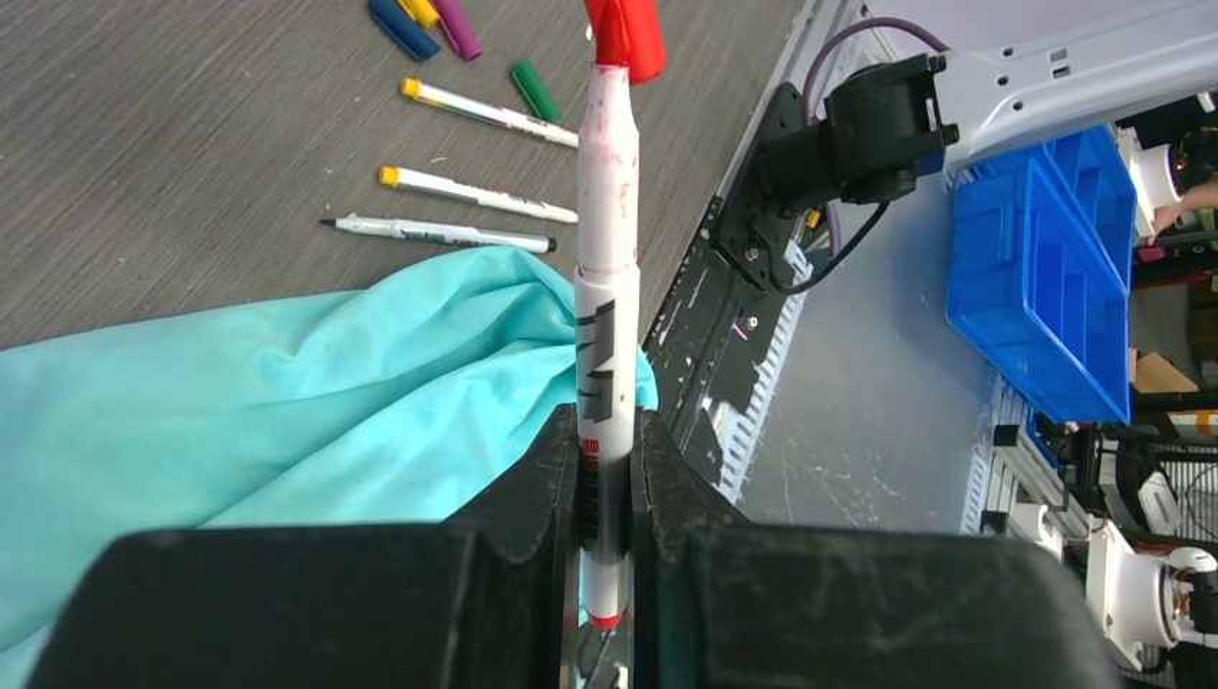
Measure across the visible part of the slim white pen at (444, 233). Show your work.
Actual size ≈ 13.1 cm
Opposite edges: (320, 221), (555, 245)
Size in pixels = √((555 - 320)² + (245 - 221)²) = 236 px
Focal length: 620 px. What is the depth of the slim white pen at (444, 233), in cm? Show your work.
Distance from the camera = focal length · actual size / size in pixels = 620 · 13.1 / 236 = 34.4 cm
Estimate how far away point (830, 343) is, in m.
0.560
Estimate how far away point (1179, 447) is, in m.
3.173
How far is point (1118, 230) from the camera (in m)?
0.939
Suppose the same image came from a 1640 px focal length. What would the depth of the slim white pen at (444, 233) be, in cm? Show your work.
Distance from the camera = focal length · actual size / size in pixels = 1640 · 13.1 / 236 = 91.0 cm
